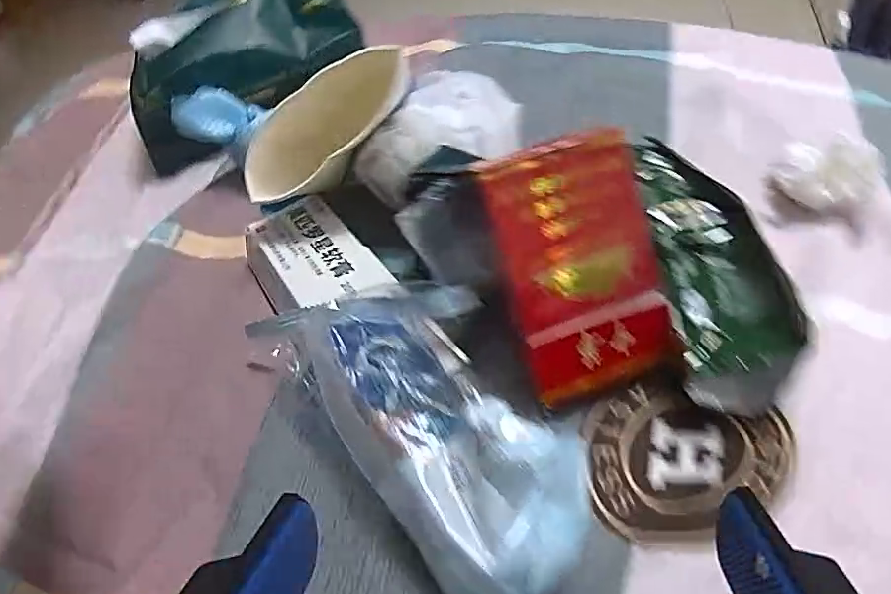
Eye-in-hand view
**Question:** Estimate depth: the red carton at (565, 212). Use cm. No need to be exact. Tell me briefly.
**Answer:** The red carton at (565, 212) sits about 21 centimeters away.

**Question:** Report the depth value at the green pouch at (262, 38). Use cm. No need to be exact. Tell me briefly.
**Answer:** The camera is 32 centimeters from the green pouch at (262, 38).

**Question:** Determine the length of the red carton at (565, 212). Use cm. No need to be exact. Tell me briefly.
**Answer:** I make the red carton at (565, 212) about 9 centimeters.

